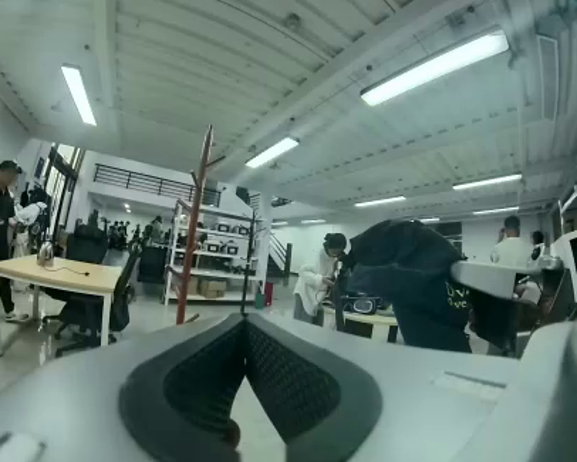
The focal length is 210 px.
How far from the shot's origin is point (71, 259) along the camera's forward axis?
5.381ft

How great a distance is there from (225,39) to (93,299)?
7.789 feet

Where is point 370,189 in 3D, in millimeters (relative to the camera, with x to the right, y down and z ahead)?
(2012, -974, 5187)

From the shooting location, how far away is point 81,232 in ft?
5.756

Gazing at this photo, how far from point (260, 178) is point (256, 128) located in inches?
89.92

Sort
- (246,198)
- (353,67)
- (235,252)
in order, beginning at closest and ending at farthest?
(353,67)
(235,252)
(246,198)

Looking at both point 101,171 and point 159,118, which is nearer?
point 159,118

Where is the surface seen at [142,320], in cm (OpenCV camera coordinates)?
(-190.0, 127.2, 238.9)

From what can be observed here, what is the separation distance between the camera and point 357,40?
1.371 m

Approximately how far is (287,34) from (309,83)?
0.548 meters

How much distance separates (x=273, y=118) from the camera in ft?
7.727

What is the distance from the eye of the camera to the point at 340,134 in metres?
2.895

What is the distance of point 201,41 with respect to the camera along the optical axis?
134.5cm

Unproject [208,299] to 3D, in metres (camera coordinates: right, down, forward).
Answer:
(-1.431, 1.284, 3.690)

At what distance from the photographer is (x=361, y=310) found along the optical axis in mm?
1708

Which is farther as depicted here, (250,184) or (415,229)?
(250,184)

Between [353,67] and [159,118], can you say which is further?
[159,118]

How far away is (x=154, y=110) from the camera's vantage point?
227.6 centimetres

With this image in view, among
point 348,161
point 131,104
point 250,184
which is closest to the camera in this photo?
point 131,104

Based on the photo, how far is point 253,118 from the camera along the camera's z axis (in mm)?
2604

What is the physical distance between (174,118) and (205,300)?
3.404m

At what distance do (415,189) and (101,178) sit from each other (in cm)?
773.1

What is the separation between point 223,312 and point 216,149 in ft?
9.610
